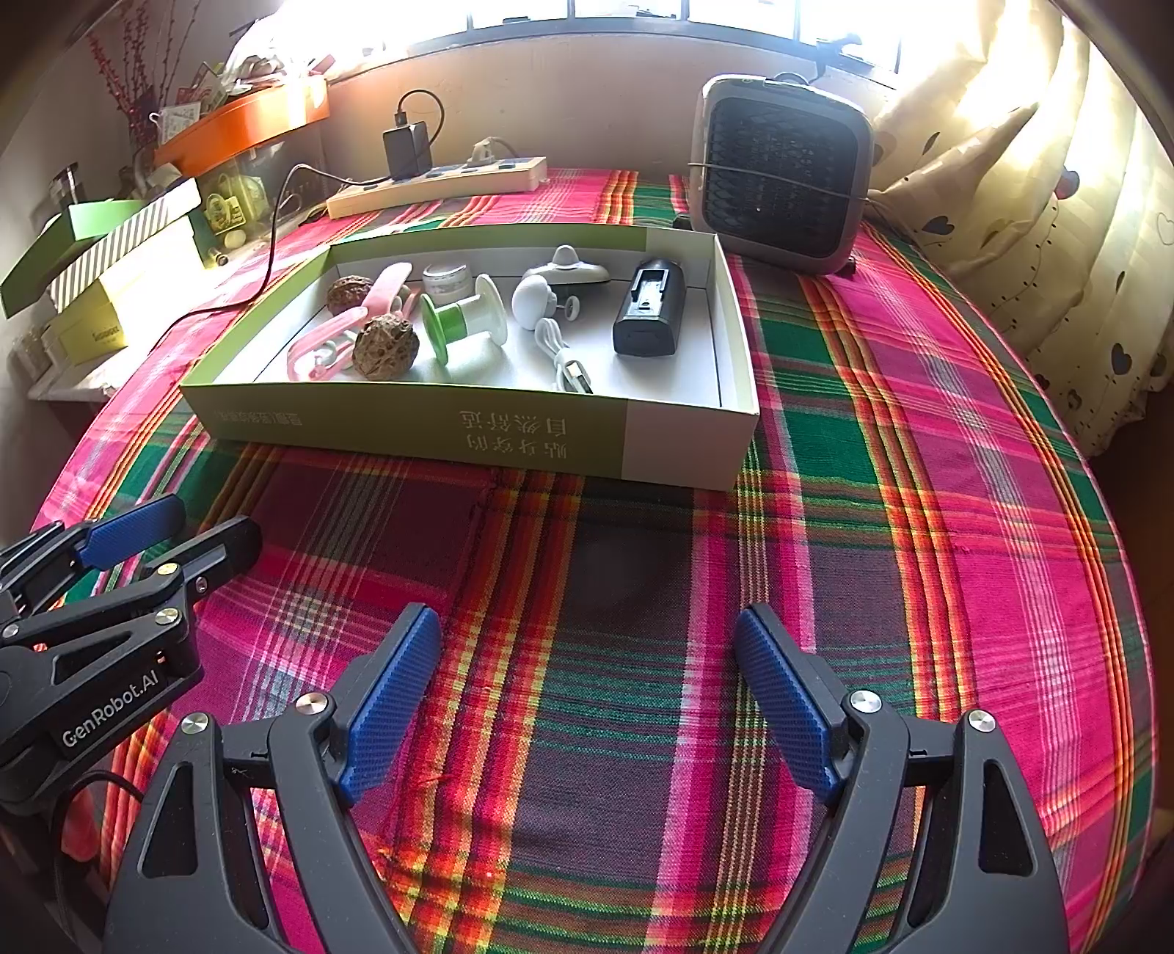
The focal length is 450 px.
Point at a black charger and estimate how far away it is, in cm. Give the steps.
Pixel: (650, 309)
Edges: (621, 303), (681, 314)
Size in the image = √((681 - 621)² + (314 - 303)²) = 61 px
Real size ≈ 2.6 cm
Depth = focal length × real size / size in the image = 450 × 2.6 / 61 = 19.2 cm
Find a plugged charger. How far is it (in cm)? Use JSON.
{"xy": [406, 150], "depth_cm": 35.5}
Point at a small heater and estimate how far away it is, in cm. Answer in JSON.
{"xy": [782, 173], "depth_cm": 20.6}
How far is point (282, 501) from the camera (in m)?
0.15
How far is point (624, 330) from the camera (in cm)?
18.0
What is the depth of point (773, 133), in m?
0.19
